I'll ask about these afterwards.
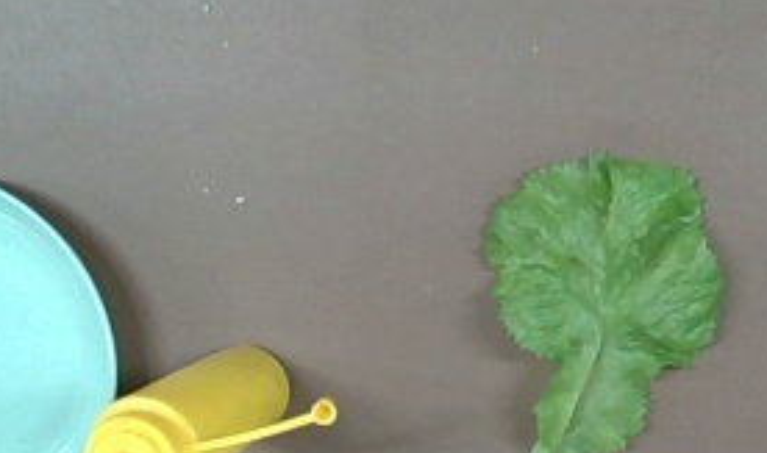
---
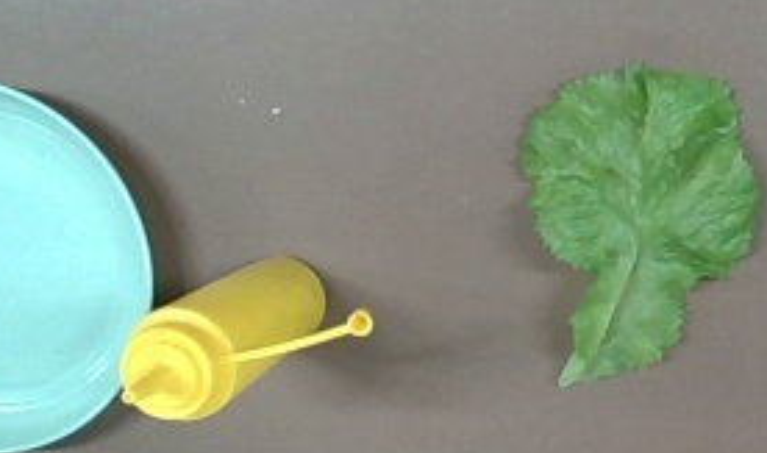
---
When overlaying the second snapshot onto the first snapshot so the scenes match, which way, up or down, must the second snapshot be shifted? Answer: down
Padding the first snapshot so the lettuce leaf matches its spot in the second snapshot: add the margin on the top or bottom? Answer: bottom
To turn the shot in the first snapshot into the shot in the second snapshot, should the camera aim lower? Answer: yes
